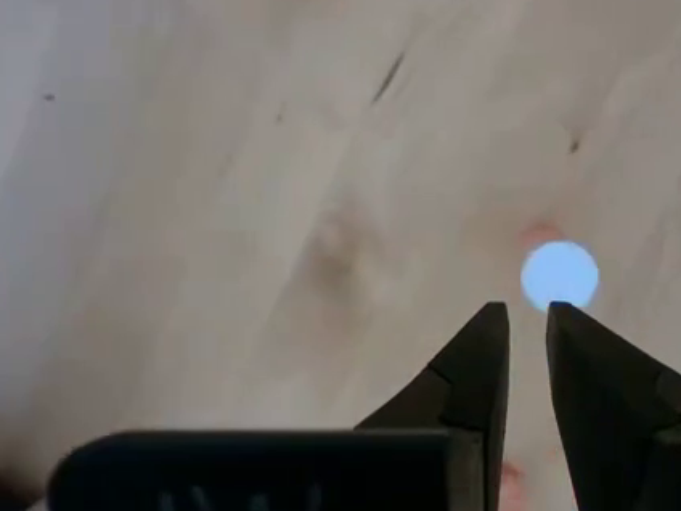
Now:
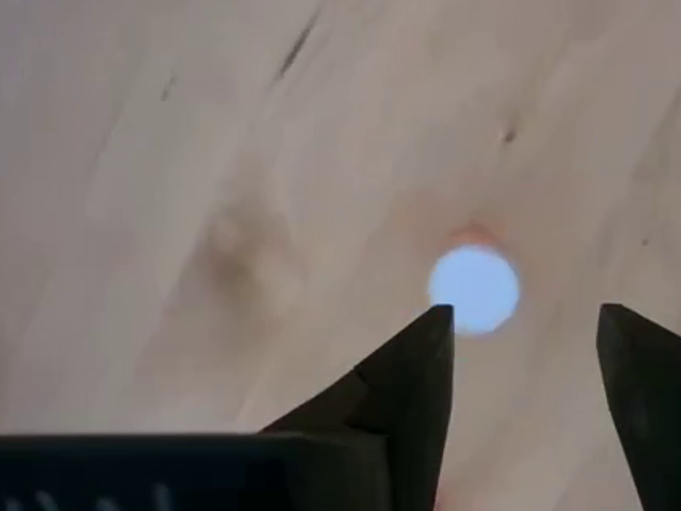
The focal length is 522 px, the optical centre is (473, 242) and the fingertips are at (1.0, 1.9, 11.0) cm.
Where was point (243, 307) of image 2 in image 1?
[345, 300]
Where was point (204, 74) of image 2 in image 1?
[310, 103]
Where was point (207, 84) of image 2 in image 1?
[313, 111]
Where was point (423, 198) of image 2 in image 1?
[499, 202]
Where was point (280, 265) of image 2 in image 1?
[376, 263]
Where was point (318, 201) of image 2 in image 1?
[408, 207]
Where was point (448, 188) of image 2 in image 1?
[522, 193]
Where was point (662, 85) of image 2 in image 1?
out of view
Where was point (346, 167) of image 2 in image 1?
[431, 178]
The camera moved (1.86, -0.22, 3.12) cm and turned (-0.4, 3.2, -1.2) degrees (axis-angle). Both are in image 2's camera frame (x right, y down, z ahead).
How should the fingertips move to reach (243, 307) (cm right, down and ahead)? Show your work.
In image 1: (345, 300)
Lens distortion: small
With the camera's turn undone = (345, 300) rotated by (0.4, -3.2, 1.2) degrees = (313, 294)
Disparity in x = 313 - 243 = 70 px
Pixels from centre = 313 - 473 = -160 px
Depth = (focal length * move right - pixels from centre * move ahead) / disparity = (522 * 1.86 - (-160) * 3.12) / 70 = (970.92 - (-499.2)) / 70 = 1470.12 / 70 = 21.0 cm
Right of the camera = (x - centre x) * depth / focal length = (243 - 473) * 21.0 / 522 = -9.3 cm
Down from the camera = (y - centre y) * depth / focal length = (307 - 242) * 21.0 / 522 = 2.6 cm
From the fingertips = (right, down, depth) - fingertips = (-9.3, 2.6, 21.0) - (1.0, 1.9, 11.0) = (-10.3, 0.7, 10.0) cm
Between the fingers? no
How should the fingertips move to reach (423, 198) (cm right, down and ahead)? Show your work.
In image 1: (499, 202)
Lens distortion: small
With the camera's turn undone = (499, 202) rotated by (0.4, -3.2, 1.2) degrees = (471, 199)
Disparity in x = 471 - 423 = 48 px
Pixels from centre = 471 - 473 = -2 px
Depth = (focal length * move right - pixels from centre * move ahead) / disparity = (522 * 1.86 - (-2) * 3.12) / 48 = (970.92 - (-6.24)) / 48 = 977.16 / 48 = 20.4 cm
Right of the camera = (x - centre x) * depth / focal length = (423 - 473) * 20.4 / 522 = -2.0 cm
Down from the camera = (y - centre y) * depth / focal length = (198 - 242) * 20.4 / 522 = -1.7 cm
From the fingertips = (right, down, depth) - fingertips = (-2.0, -1.7, 20.4) - (1.0, 1.9, 11.0) = (-3.0, -3.6, 9.4) cm
Between the fingers? no
